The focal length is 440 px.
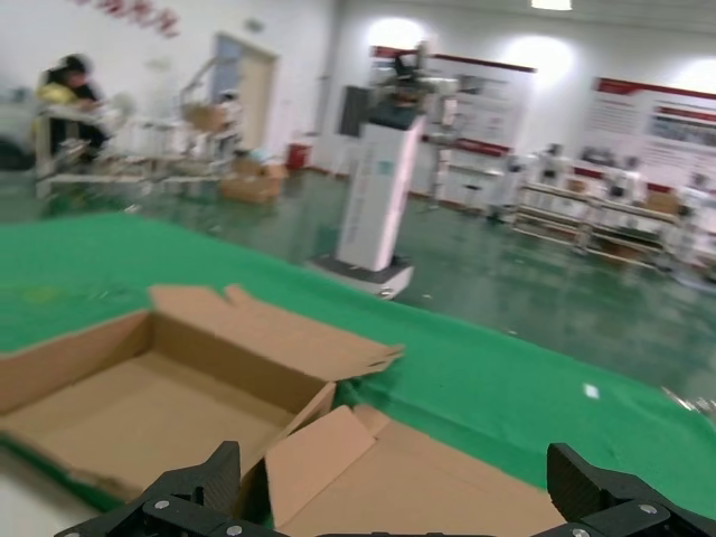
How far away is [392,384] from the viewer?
0.57 m

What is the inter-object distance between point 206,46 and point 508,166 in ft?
14.13

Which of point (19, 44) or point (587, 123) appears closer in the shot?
point (19, 44)

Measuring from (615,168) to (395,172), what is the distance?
478.3 centimetres

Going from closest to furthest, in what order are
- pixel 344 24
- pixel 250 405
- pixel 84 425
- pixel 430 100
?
1. pixel 84 425
2. pixel 250 405
3. pixel 430 100
4. pixel 344 24

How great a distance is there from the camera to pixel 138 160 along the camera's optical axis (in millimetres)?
4652

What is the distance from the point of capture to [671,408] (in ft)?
2.10

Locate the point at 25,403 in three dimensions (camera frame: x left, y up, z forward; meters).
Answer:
(0.303, -0.119, 0.391)

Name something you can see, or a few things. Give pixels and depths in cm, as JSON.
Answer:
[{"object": "empty box", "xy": [147, 404], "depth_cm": 43.1}]

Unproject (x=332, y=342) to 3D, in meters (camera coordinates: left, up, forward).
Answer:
(0.039, -0.102, 0.624)

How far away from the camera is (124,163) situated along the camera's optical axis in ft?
14.86

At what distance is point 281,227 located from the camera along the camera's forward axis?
14.315 feet

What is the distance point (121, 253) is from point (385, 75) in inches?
85.08

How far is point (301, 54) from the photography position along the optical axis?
21.976ft

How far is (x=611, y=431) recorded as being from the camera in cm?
56.1

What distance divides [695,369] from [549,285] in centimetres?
137.2

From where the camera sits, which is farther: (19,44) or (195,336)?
(19,44)

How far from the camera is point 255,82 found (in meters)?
6.20
